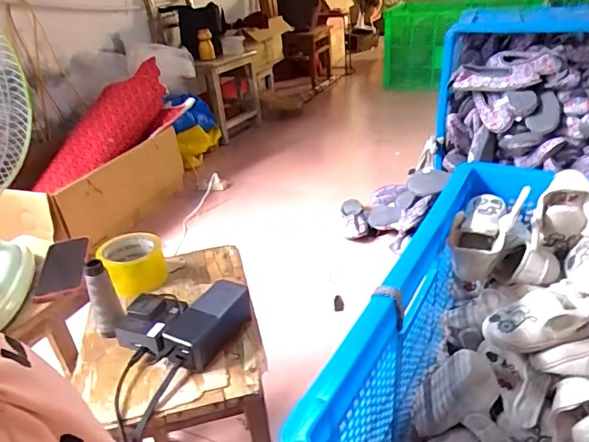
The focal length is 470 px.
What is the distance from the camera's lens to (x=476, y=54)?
1.679m

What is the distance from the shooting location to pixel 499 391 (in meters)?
0.643

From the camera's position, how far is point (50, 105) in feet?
7.267

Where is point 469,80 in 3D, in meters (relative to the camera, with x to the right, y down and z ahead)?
(0.558, -0.450, 1.490)

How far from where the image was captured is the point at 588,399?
23.55 inches

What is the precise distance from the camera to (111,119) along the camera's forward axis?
1.977m

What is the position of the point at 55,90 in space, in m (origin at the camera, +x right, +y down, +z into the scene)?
(-1.164, -0.636, 2.278)

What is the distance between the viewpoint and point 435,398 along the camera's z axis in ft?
2.205

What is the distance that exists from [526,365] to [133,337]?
55.3 centimetres

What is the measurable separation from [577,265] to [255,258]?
4.106ft

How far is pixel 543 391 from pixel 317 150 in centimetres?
196.3

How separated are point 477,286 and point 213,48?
2374 millimetres

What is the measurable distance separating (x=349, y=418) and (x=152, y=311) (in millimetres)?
311

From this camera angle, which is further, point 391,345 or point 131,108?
point 131,108

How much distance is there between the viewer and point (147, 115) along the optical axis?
205.7 centimetres

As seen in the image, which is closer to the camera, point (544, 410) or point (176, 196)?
point (544, 410)

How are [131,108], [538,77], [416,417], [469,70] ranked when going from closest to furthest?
[416,417] → [538,77] → [469,70] → [131,108]

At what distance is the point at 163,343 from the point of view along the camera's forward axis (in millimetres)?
582

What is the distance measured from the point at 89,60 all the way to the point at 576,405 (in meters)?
2.515

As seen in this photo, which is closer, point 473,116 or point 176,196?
point 473,116

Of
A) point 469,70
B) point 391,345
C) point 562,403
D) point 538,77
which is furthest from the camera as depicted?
point 469,70

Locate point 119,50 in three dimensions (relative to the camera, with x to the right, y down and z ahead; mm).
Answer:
(-943, -919, 2520)

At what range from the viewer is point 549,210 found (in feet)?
2.343
